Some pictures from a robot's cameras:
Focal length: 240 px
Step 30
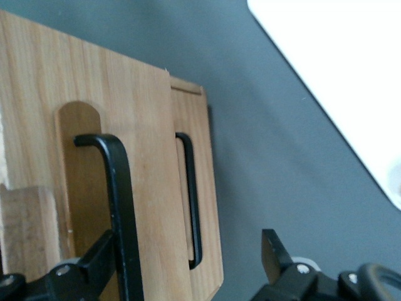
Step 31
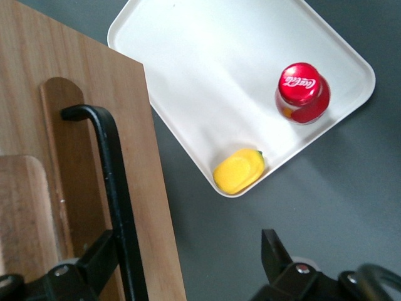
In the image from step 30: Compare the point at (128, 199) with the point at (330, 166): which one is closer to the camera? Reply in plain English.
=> The point at (128, 199).
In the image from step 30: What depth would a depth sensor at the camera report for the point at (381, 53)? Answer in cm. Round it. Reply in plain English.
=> Approximately 29 centimetres.
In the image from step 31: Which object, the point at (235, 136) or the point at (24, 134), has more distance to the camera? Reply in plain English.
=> The more distant is the point at (235, 136).
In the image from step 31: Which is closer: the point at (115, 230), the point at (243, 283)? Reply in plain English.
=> Closer: the point at (115, 230)
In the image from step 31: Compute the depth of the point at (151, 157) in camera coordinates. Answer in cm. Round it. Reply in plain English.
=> Around 22 centimetres.
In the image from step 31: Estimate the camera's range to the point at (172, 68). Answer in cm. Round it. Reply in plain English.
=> It's about 41 centimetres away.
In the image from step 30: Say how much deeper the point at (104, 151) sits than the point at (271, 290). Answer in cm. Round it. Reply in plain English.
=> My estimate is 6 centimetres.
